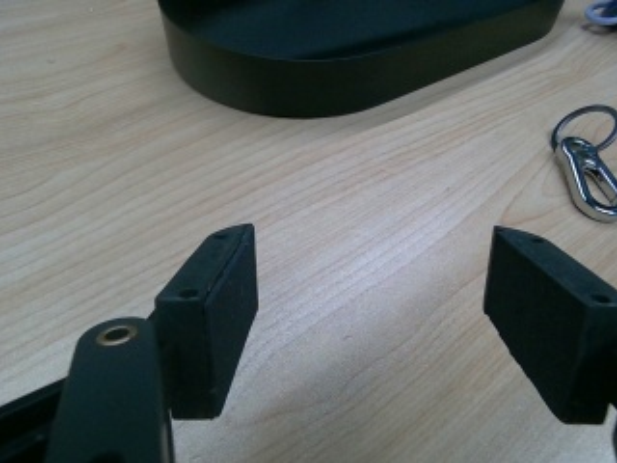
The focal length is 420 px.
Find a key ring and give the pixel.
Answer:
(590, 174)

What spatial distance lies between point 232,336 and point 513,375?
9.6 cm

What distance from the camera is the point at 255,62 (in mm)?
192

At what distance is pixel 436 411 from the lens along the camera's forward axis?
123 mm

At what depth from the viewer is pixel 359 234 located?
0.17m

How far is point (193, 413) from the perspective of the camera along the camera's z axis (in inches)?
2.91

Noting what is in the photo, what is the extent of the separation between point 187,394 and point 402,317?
87 mm

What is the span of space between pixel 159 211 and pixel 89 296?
4.2 cm

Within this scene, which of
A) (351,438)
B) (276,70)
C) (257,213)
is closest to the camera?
(351,438)

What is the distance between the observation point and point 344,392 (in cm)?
12.6

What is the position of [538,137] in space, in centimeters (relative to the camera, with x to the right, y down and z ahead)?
(11.8, -4.8, 20.8)

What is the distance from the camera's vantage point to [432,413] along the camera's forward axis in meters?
0.12

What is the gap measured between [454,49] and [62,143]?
0.20m

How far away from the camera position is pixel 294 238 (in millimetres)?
163

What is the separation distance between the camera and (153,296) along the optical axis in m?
0.15

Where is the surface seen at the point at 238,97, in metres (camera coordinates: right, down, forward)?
(-0.034, -0.066, 0.209)

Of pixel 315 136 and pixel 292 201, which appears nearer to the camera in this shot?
pixel 292 201

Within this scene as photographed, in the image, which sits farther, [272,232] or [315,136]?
[315,136]
